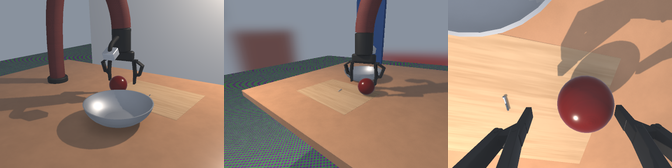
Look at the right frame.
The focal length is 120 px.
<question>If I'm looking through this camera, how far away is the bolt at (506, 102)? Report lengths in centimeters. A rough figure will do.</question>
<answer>Roughly 18 centimeters from the viewpoint.</answer>
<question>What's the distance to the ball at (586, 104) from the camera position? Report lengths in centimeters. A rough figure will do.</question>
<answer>Close to 11 centimeters.</answer>
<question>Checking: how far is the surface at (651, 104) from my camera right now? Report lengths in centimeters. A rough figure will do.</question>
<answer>18 centimeters from the camera.</answer>
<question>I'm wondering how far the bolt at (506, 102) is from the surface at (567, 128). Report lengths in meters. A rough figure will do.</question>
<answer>I'd say 0.11 meters.</answer>
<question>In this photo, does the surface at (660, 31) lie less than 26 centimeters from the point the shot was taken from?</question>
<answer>Yes</answer>
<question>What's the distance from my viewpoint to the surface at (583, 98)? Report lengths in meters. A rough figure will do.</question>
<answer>I'd estimate 0.11 meters.</answer>
